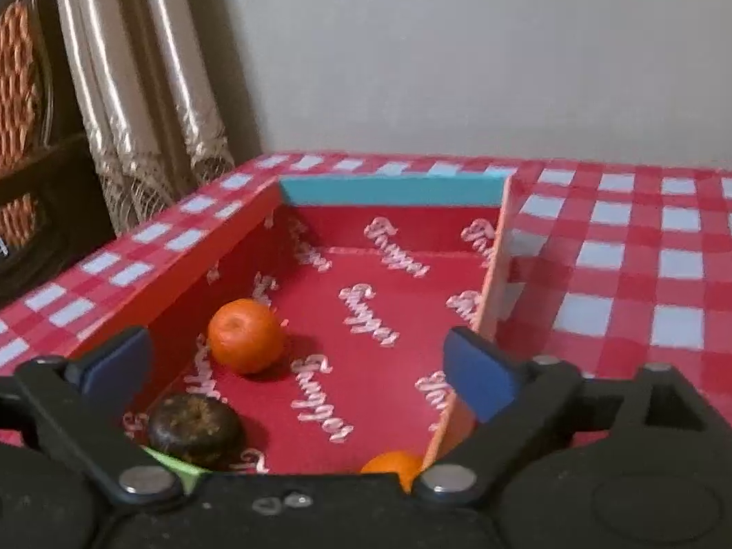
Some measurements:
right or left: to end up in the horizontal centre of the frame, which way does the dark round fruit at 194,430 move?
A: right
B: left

A

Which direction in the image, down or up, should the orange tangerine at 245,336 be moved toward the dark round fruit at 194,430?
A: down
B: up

A

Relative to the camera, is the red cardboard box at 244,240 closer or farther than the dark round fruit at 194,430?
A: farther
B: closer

A

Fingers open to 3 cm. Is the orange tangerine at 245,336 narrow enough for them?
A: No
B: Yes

A

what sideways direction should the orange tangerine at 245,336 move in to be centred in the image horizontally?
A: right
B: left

A

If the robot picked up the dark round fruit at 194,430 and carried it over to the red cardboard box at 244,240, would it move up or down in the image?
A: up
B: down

A

